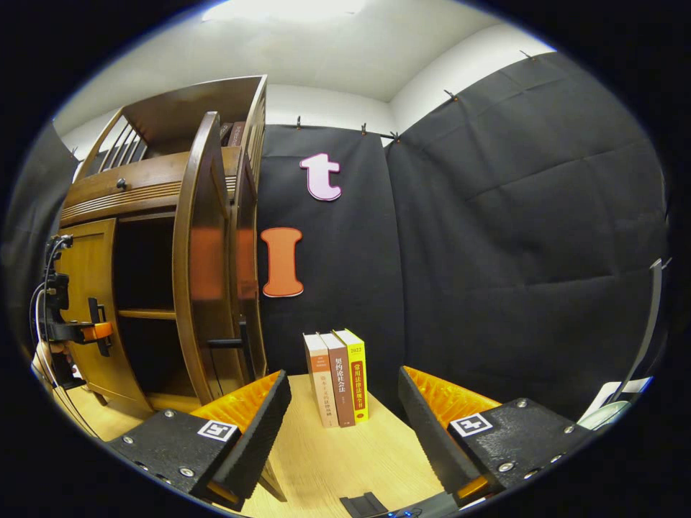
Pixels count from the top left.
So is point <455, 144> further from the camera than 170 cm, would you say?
No
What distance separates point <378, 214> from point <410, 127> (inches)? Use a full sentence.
A string stretched from point <378, 214> to point <410, 127> would measure 24.9 in.
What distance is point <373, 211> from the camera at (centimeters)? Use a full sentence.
The camera is separated from point <373, 211> by 105.9 cm.
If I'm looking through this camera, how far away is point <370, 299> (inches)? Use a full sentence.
The distance from the camera to point <370, 299> is 38.5 in.
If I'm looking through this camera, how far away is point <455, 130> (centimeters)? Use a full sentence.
Seen from the camera, point <455, 130> lies at a depth of 78.0 cm.
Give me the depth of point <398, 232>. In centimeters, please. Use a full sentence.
From the viewpoint of this photo, point <398, 232> is 108.2 cm away.
